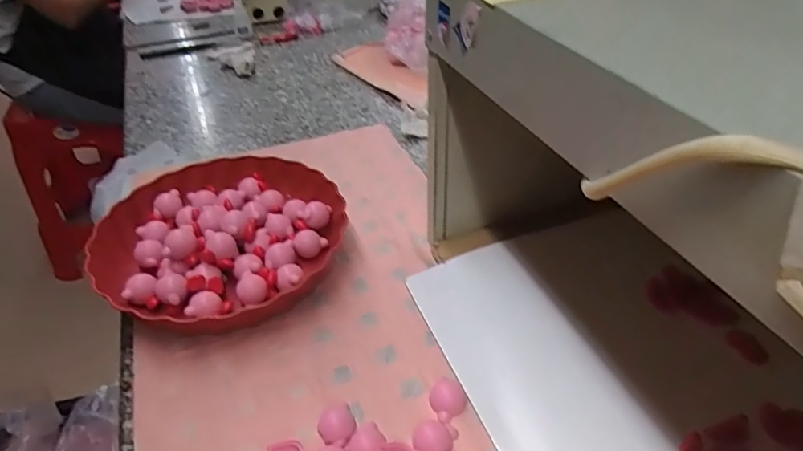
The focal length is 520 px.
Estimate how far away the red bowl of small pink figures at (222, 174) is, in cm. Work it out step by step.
Opposite edges: (86, 273), (346, 206)
Actual span ≈ 27.7 cm
Span in pixels = √((346 - 86)² + (273 - 206)²) = 268 px
Distance = focal length × actual span / span in pixels = 520 × 27.7 / 268 = 53.7 cm
